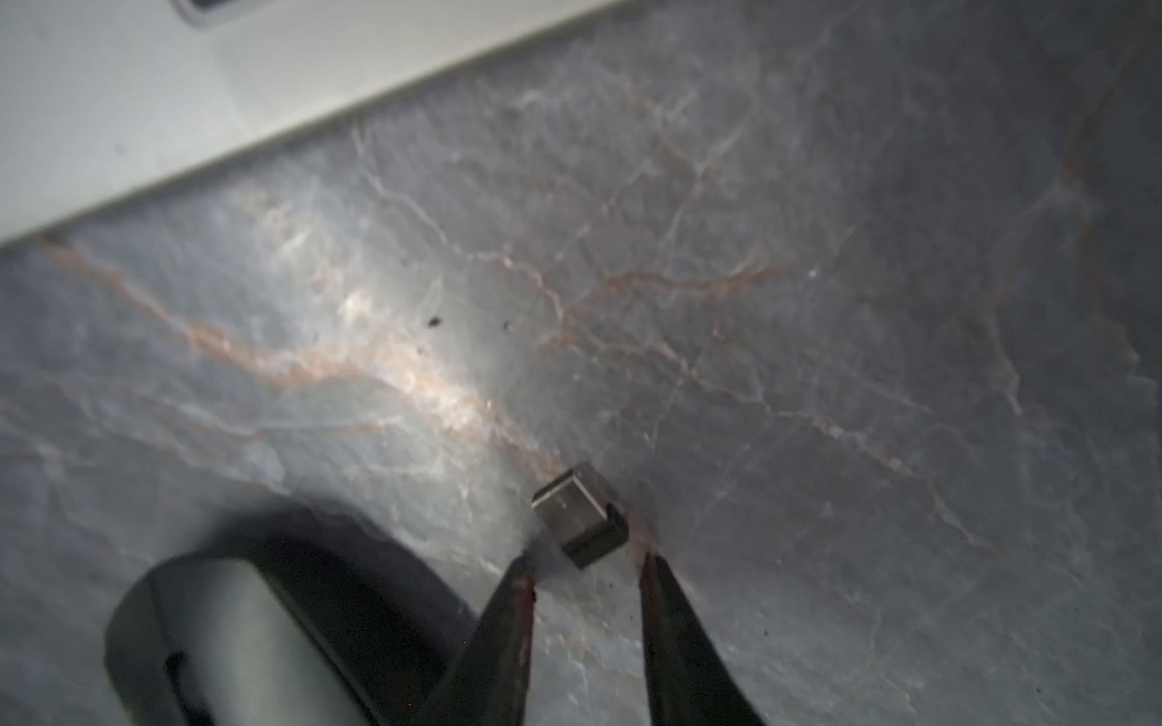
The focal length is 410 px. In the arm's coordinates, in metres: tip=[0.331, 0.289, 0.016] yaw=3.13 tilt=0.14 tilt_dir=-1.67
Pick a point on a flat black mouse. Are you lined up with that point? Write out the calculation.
Flat black mouse: pixel (207, 641)
Spot straight below the gripper: (586, 571)
Offset right in the image ≈ -0.077 m
Offset up in the image ≈ 0.000 m
Image right, in the arm's axes = (cos(yaw), sin(yaw)) = (cos(3.13), sin(3.13)) = (-1.000, 0.012)
Image up, in the arm's axes = (-sin(yaw), cos(yaw)) = (-0.012, -1.000)
Move = offset right × image right + offset up × image up = -0.077 × (-1.000, 0.012) + 0.000 × (-0.012, -1.000) = (0.077, -0.001) m
New position = tip + move = (0.331, 0.289) + (0.077, -0.001) = (0.408, 0.288) m
Length of the move = √(0.077² + (-0.001)²) = 0.077 m
Lined up (within 0.02 m)? 0.077 ≥ 0.02, so no
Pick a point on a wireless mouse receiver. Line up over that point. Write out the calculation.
Wireless mouse receiver: pixel (581, 515)
Spot straight below the gripper: (586, 571)
Offset right in the image ≈ -0.001 m
Offset up in the image ≈ 0.017 m
Image right, in the arm's axes = (cos(yaw), sin(yaw)) = (cos(3.13), sin(3.13)) = (-1.000, 0.012)
Image up, in the arm's axes = (-sin(yaw), cos(yaw)) = (-0.012, -1.000)
Move = offset right × image right + offset up × image up = -0.001 × (-1.000, 0.012) + 0.017 × (-0.012, -1.000) = (0.001, -0.017) m
New position = tip + move = (0.331, 0.289) + (0.001, -0.017) = (0.332, 0.272) m
Length of the move = √(0.001² + (-0.017)²) = 0.017 m
Lined up already (within 0.02 m)? 0.017 < 0.02, so yes
